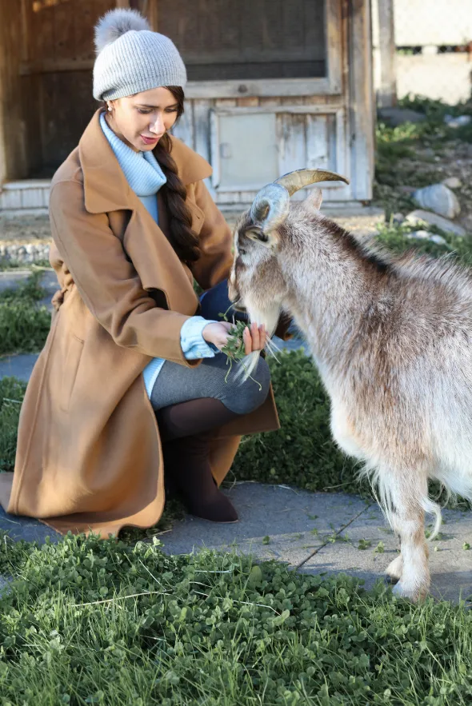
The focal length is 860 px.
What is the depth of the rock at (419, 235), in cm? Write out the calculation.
Edge pixels: (407, 234), (429, 236)
Real span ≈ 20.8 cm
Span in pixels = sqrt((429 - 407)^2 + (236 - 234)^2) = 22 px
Distance from the camera = focal length * real span / span in pixels = 860 * 20.8 / 22 = 813.1 cm
